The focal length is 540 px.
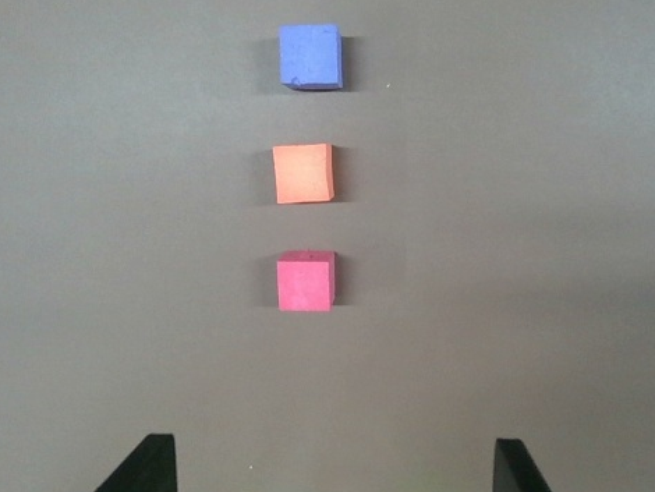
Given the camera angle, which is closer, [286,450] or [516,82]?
[516,82]

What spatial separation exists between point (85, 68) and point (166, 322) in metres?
0.32

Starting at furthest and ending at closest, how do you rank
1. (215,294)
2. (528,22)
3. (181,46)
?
(215,294) → (181,46) → (528,22)

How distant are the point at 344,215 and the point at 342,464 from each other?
0.34 m

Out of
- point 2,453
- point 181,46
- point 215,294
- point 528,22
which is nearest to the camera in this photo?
point 528,22

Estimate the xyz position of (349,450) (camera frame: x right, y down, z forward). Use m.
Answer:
(0.030, 0.278, 0.722)

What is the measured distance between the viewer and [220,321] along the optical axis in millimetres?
706

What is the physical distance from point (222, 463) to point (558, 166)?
588 millimetres

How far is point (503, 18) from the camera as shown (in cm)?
60.3

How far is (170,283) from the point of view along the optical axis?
2.309 feet

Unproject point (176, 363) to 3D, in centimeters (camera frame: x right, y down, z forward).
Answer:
(-19.9, 15.5, 72.4)

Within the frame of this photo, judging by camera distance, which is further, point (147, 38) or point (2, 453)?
point (2, 453)

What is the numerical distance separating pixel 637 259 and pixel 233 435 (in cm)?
57.2

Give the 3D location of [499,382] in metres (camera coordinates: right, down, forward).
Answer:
(0.224, 0.178, 0.682)

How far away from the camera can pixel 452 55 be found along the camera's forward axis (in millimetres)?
616

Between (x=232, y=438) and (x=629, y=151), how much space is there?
0.63m

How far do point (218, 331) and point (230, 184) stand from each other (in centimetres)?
19.0

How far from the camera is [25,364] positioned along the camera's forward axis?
746 mm

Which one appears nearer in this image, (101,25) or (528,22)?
(528,22)

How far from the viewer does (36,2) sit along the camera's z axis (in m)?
0.66

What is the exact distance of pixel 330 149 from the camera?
0.65 m

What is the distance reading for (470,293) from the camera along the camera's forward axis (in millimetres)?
665

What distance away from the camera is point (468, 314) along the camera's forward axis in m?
0.67
